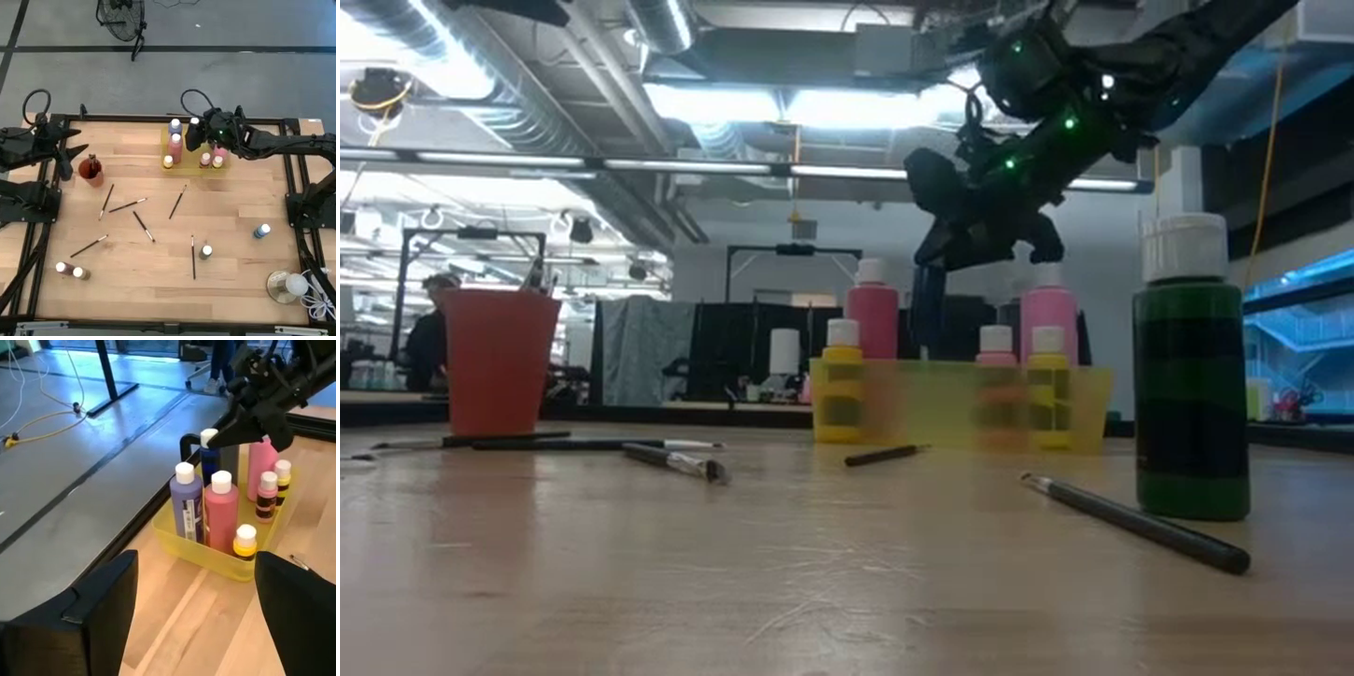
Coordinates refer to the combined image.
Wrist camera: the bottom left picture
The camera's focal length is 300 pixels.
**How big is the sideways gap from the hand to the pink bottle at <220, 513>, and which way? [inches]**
right 2.5

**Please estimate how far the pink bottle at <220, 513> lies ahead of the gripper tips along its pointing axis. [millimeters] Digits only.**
308

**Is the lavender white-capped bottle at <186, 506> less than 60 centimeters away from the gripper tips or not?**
Yes.

